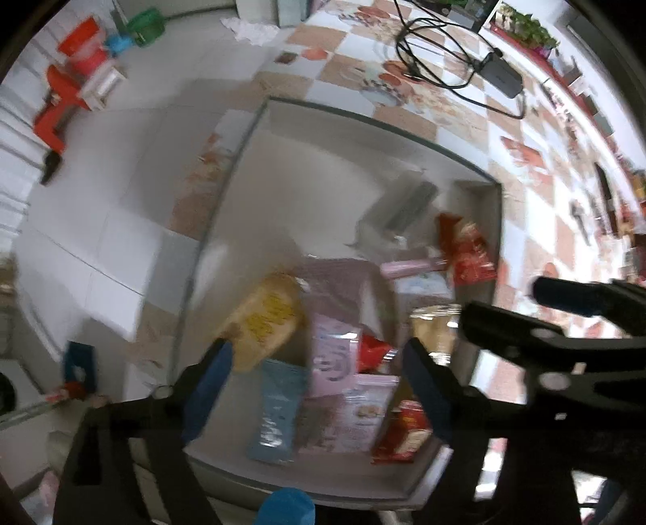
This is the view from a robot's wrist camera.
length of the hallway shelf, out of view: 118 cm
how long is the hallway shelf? 118 cm
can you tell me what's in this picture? a grey bin holding assorted colorful packets sits on a patterned tabletop, with dark gripper fingers in front and a tiled floor off to the side.
depth of point (281,425)
(Unit: meters) No need to be exact. ~0.16 metres.
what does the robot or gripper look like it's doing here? it seems to be picking up or sorting small packets in a bin.
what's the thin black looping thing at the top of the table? it's a black cable attached to what looks like a power adapter.
Say the depth of the tray at (259,133). (Unit: meters) No need to be exact. ~0.17 metres.
For this image, determine the depth of point (343,352). (Unit: meters) No need to be exact. ~0.15 metres.
